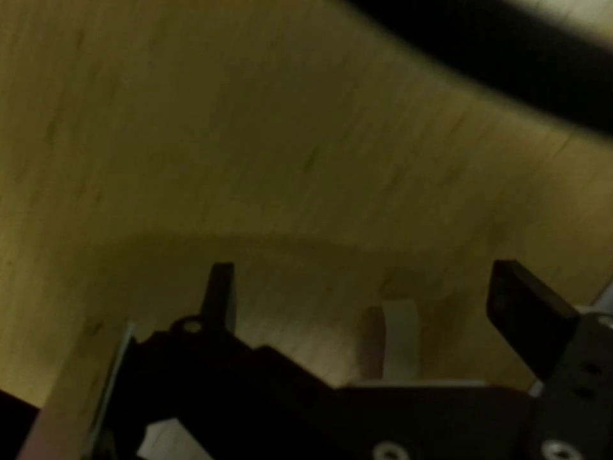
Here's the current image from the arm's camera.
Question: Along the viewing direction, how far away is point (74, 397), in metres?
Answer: 0.091 metres.

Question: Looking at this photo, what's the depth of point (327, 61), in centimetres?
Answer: 16.5 centimetres.

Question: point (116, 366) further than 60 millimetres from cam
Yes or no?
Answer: Yes.

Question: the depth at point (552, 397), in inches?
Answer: 3.3 inches.

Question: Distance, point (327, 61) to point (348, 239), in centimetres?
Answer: 6.6 centimetres.

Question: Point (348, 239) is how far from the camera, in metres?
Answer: 0.184 metres.

